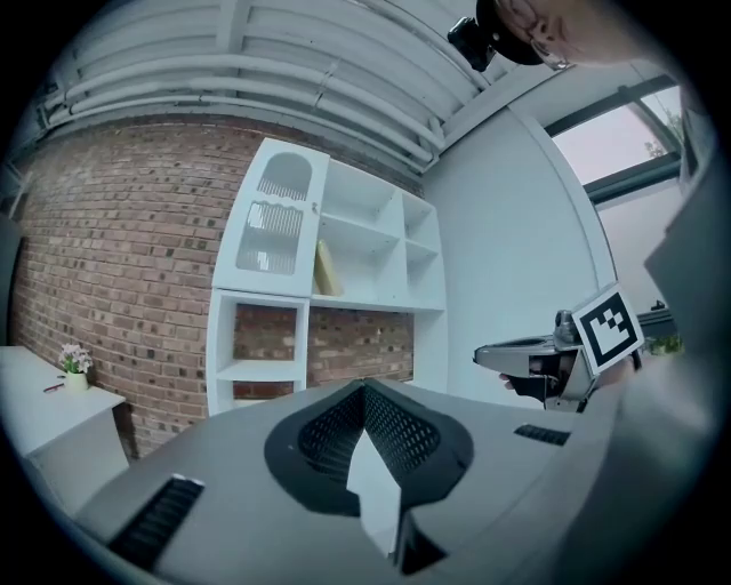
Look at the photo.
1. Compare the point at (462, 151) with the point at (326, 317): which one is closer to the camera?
The point at (326, 317).
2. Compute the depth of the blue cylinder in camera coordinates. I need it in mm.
Blue cylinder not visible.
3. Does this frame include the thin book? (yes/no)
Yes.
